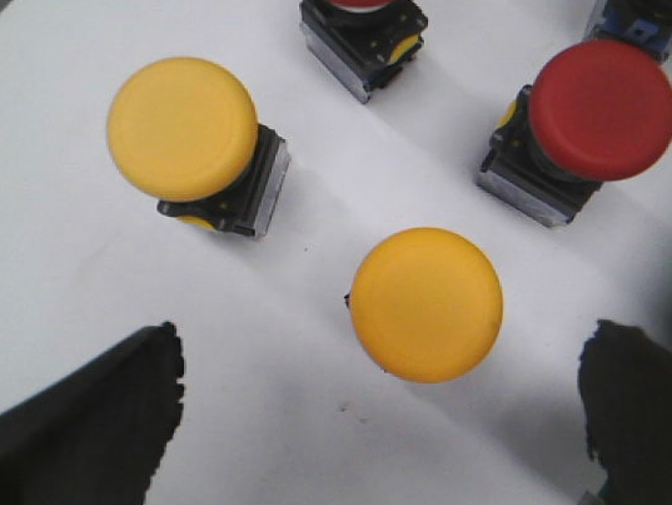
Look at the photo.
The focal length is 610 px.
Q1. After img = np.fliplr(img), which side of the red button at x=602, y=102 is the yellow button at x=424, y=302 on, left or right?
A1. Right.

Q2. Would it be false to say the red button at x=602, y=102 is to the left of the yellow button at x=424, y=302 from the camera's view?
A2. Yes.

